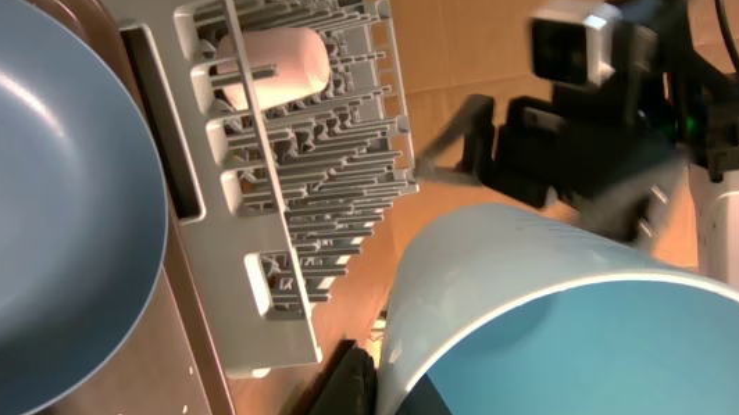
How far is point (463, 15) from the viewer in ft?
2.795

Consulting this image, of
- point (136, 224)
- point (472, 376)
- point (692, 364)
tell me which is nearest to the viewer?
point (692, 364)

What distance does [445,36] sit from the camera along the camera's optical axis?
2.853 feet

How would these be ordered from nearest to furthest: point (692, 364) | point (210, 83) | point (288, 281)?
point (692, 364), point (210, 83), point (288, 281)

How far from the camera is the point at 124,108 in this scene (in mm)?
280

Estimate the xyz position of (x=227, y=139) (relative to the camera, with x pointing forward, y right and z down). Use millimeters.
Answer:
(349, -110, -52)

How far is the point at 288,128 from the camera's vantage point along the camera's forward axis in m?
0.536

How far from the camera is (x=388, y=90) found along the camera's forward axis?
731mm

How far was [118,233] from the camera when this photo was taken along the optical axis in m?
0.293

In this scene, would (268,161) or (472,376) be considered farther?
(268,161)

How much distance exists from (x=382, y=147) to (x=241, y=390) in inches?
19.24

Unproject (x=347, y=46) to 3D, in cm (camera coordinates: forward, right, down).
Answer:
(71.7, -3.4, -25.5)

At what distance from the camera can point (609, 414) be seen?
113 mm

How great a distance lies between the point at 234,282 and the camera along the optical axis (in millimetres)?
378

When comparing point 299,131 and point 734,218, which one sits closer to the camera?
point 734,218

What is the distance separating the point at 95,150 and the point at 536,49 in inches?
10.98

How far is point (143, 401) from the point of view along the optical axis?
0.328 metres

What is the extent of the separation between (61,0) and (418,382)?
343mm

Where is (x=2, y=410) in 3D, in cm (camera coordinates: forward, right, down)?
(20.2, -16.6, 9.1)

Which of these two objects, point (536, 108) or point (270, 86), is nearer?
point (536, 108)

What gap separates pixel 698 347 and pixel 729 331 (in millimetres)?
11

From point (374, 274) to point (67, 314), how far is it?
635 mm

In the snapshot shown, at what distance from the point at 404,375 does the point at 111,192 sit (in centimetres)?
28.3
